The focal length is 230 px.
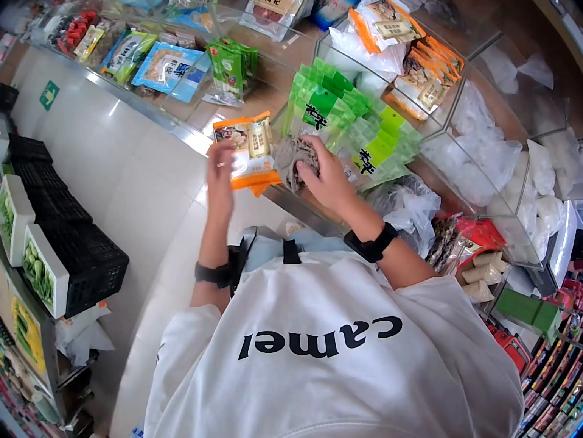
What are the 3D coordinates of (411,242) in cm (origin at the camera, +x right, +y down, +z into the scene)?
(31.0, 6.1, 54.7)

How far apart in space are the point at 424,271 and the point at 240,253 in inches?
12.41

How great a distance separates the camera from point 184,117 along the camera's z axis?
63.2cm

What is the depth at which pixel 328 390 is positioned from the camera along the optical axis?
14.9cm

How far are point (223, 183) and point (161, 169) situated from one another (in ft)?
3.35

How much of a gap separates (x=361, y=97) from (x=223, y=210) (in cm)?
34.3

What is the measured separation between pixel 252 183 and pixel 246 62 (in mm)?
371

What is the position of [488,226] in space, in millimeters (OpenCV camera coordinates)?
(574, 24, 497)

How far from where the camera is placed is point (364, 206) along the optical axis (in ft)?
1.09

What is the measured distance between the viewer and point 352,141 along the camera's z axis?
1.567 feet

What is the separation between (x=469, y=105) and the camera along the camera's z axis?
1.424ft

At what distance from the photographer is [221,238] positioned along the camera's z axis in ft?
1.12

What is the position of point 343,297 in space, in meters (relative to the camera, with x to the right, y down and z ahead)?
(0.060, 0.090, 0.251)

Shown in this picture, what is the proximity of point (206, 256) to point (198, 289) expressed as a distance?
56mm

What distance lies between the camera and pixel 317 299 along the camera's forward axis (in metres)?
0.26

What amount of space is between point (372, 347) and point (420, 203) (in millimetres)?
452

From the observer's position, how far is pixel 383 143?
0.43 meters

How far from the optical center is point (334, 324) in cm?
21.6
